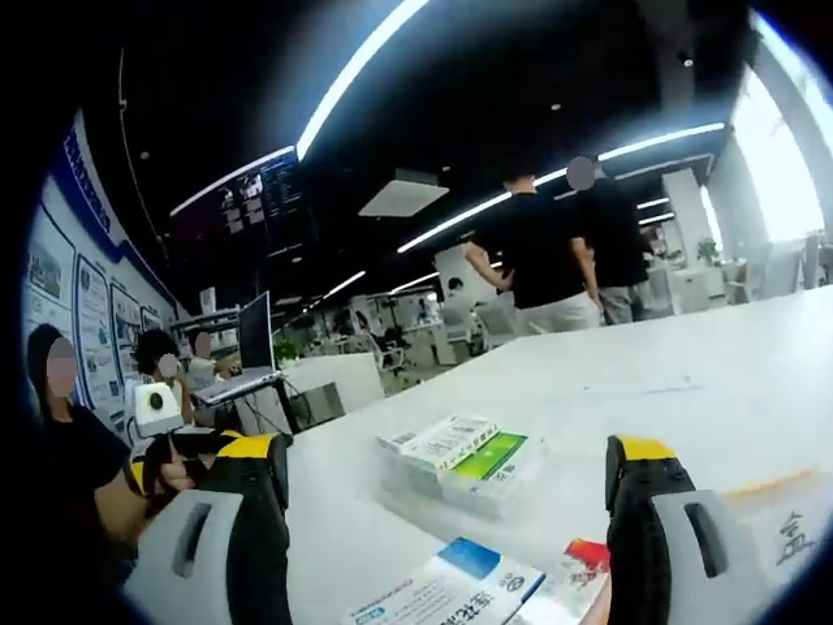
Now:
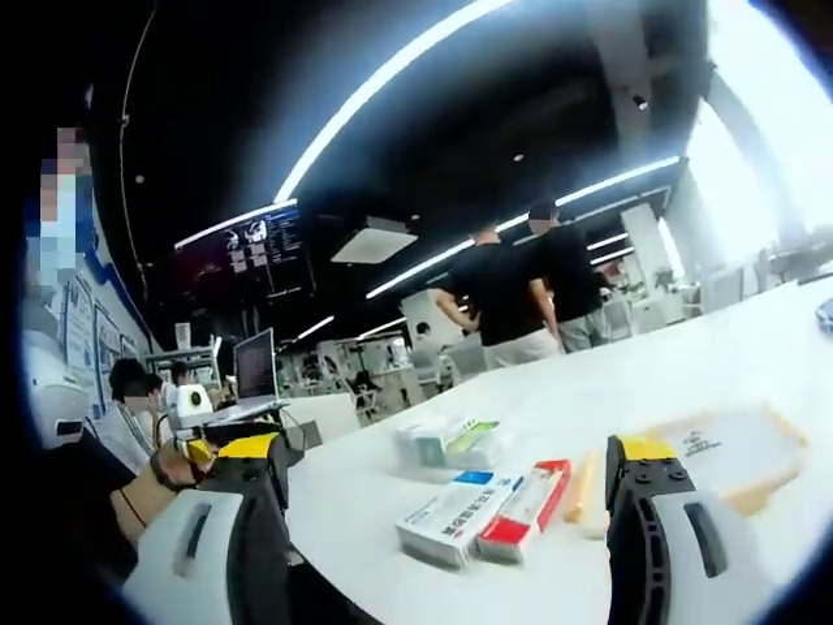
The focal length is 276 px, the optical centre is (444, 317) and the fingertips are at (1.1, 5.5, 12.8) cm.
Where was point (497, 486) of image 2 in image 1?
[500, 589]
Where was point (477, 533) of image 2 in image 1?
out of view
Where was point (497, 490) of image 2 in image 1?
[498, 598]
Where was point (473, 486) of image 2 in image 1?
[462, 578]
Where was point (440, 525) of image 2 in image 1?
out of view
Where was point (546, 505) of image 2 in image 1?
out of view
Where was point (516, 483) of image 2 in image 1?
[530, 589]
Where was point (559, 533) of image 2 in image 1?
out of view
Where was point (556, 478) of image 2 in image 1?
[598, 586]
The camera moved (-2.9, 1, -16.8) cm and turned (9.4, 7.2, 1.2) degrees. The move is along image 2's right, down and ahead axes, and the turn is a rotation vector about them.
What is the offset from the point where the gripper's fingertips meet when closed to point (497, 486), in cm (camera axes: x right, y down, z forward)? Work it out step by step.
Match in image 1: (500, 589)
Lens distortion: too large to triangulate
Depth ≈ 25.2 cm
Right of the camera ≈ 5.7 cm
Down from the camera ≈ 18.1 cm
From the fingertips = (right, down, depth) − fingertips = (5.7, 18.1, 25.2) − (1.1, 5.5, 12.8) = (4.6, 12.6, 12.4) cm
Between the fingers? no
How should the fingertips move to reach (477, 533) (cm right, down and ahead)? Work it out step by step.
Match in image 1: out of view, so can't triangulate
Depth ≈ 18.2 cm
Right of the camera ≈ 2.8 cm
Down from the camera ≈ 18.5 cm
From the fingertips = (right, down, depth) − fingertips = (2.8, 18.5, 18.2) − (1.1, 5.5, 12.8) = (1.7, 13.0, 5.4) cm
Between the fingers? no
